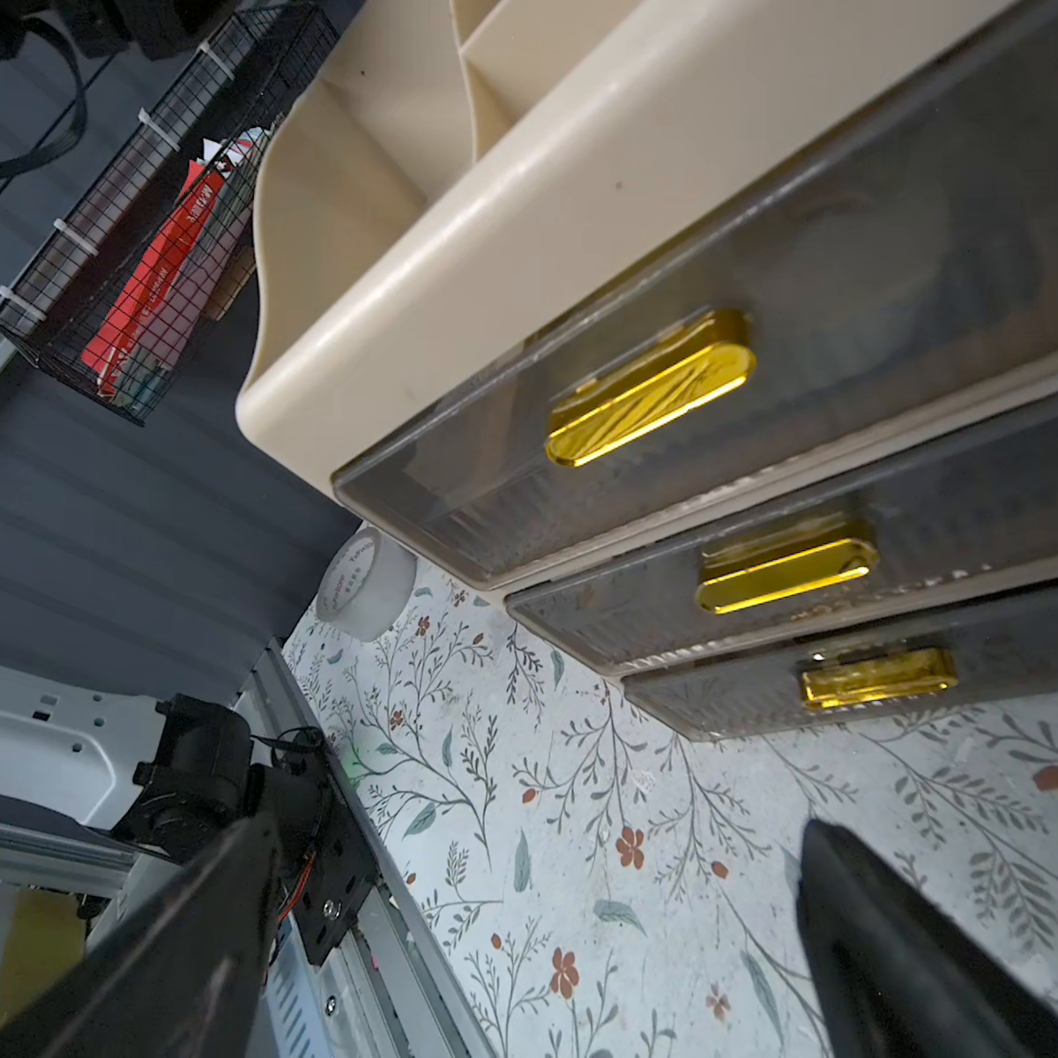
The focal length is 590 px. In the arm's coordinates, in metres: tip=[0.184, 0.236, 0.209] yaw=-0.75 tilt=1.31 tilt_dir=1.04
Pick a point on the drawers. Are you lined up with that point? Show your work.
Drawers: at (914, 302)
Spot straight below the gripper: (908, 1011)
Offset right in the picture ≈ 0.084 m
Offset up in the picture ≈ 0.076 m
Picture right, in the arm's axes = (cos(yaw), sin(yaw)) = (cos(-0.75), sin(-0.75)) = (0.732, -0.682)
Picture up, in the arm's axes = (-sin(yaw), cos(yaw)) = (0.682, 0.732)
Move = offset right × picture right + offset up × picture up = 0.084 × (0.732, -0.682) + 0.076 × (0.682, 0.732) = (0.113, -0.002) m
Target = tip + move = (0.184, 0.236) + (0.113, -0.002) = (0.297, 0.234) m
Distance to move = √(0.113² + (-0.002)²) = 0.113 m
Lined up (within 0.02 m)? 0.113 ≥ 0.02, so no
